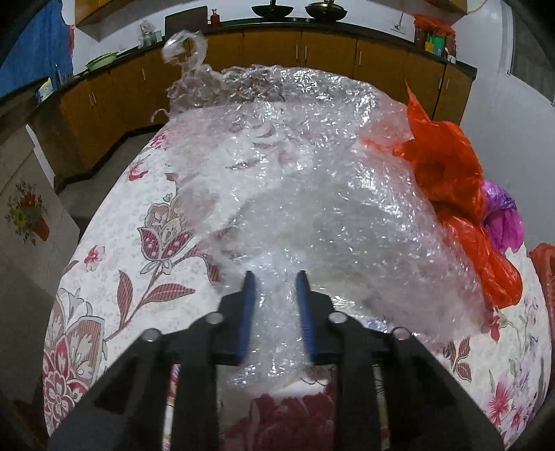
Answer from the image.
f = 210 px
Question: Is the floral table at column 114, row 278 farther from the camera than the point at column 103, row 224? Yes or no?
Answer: no

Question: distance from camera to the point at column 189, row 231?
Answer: approximately 0.160 meters

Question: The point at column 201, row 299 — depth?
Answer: approximately 0.124 meters

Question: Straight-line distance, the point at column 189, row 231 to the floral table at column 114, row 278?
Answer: approximately 0.076 meters

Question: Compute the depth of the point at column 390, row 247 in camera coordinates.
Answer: approximately 0.106 meters

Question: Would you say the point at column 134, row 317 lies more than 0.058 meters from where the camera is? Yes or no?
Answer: yes

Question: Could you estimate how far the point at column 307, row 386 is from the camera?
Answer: approximately 0.090 meters

